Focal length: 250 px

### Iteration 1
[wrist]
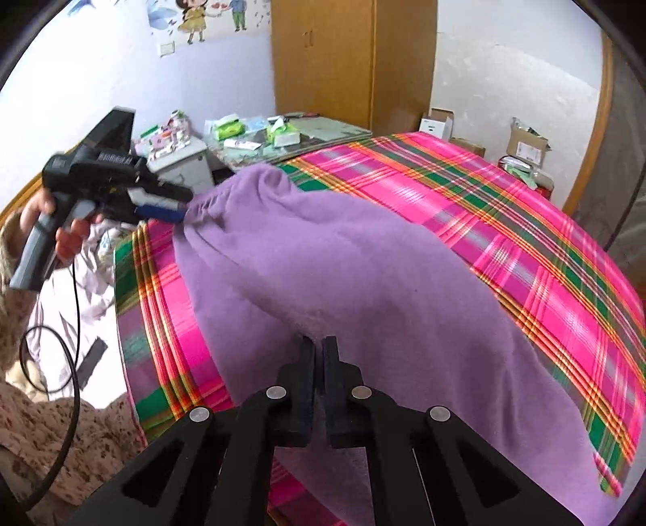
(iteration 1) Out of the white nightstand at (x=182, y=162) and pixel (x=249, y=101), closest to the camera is the white nightstand at (x=182, y=162).

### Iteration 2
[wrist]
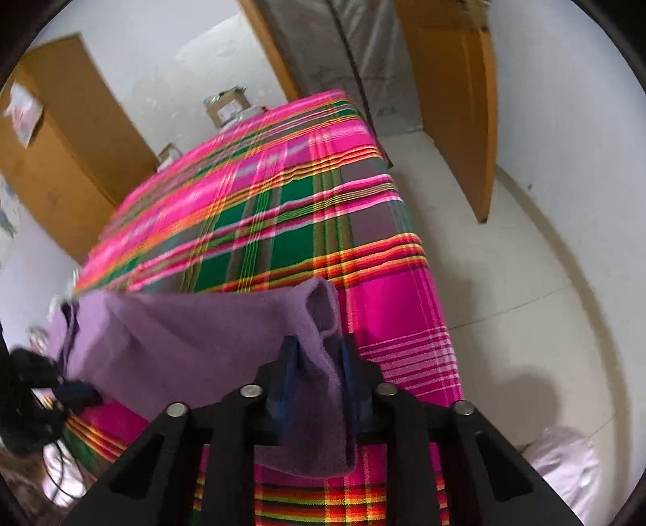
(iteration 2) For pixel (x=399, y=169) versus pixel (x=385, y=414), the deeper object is pixel (x=399, y=169).
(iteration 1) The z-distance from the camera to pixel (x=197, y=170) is 93.7 centimeters.
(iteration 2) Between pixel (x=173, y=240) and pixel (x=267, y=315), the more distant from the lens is pixel (x=173, y=240).
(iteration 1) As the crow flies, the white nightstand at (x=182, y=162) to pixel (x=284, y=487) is 112.6 centimeters.
